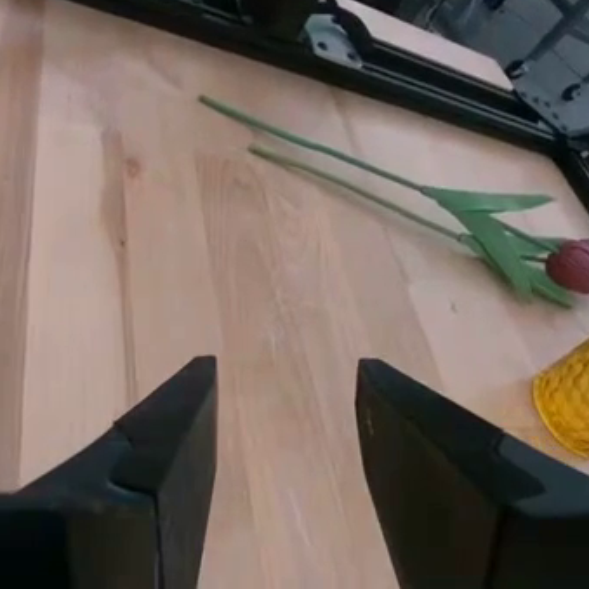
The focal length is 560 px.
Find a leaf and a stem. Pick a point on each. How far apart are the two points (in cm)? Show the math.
Leaf: pixel (489, 235), depth ≈ 41.6 cm
Stem: pixel (258, 152), depth ≈ 37.7 cm
Gap in the image plane ≈ 18.2 cm
Depth gap = 41.6 - 37.7 = 3.9 cm
Total distance = √(gap in the image plane² + depth gap²) = √(18.2² + 3.9²) = 18.6 cm
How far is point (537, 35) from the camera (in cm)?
351.4
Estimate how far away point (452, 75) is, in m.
0.558
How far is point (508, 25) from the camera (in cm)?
365.9
